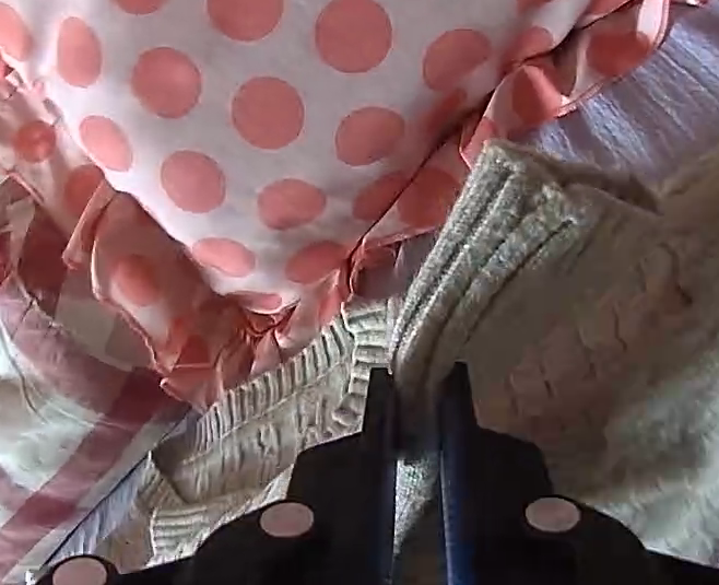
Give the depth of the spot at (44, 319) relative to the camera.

31.6 cm

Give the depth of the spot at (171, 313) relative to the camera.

32.3 cm

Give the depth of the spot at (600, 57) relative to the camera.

24.8 cm

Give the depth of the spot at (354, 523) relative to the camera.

8.7 cm

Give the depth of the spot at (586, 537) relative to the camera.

7.5 cm

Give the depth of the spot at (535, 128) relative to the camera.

26.7 cm

